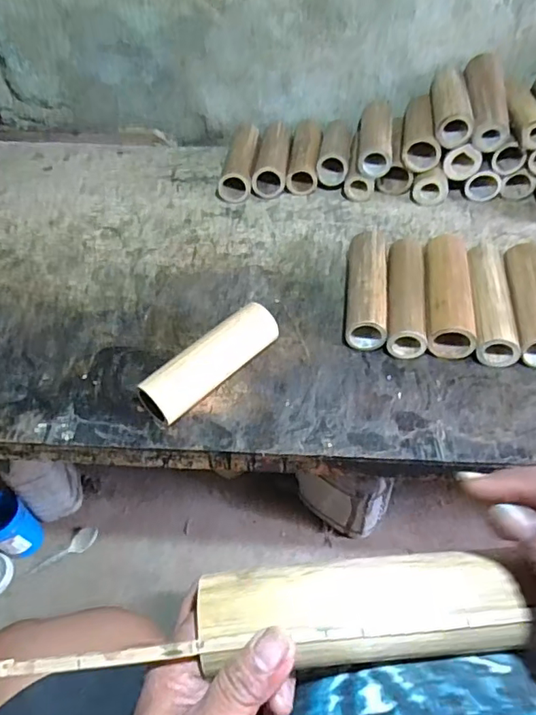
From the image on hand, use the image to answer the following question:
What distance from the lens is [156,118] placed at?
102.0 cm

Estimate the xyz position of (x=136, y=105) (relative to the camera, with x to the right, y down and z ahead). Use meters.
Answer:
(-0.249, -0.476, 1.008)

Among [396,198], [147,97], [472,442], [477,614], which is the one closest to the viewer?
[477,614]

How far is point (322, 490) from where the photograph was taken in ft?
3.389

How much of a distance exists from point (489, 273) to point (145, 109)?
2.317 ft

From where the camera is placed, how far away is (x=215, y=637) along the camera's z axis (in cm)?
26.1

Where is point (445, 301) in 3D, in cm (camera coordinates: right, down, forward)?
(21.6, -6.8, 65.3)

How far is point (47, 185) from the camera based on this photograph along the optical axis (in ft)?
3.096

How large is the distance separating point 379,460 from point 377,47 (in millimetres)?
719

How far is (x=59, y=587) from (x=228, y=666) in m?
0.917

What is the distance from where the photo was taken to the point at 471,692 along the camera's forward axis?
0.259m

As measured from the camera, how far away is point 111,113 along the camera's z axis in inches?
40.31

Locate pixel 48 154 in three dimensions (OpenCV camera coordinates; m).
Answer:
(-0.422, -0.390, 1.024)

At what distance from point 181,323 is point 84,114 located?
577 mm

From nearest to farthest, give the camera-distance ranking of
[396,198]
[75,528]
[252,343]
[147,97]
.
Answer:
[252,343], [396,198], [147,97], [75,528]

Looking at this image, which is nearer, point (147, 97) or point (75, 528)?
point (147, 97)

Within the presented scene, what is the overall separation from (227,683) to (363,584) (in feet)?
0.268

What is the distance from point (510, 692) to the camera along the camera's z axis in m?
0.256

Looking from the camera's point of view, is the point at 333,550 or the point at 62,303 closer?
the point at 62,303

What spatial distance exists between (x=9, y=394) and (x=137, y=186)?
17.71 inches

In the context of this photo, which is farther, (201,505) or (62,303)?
(201,505)

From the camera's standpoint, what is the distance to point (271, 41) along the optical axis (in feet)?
2.976

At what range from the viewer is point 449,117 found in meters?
0.792
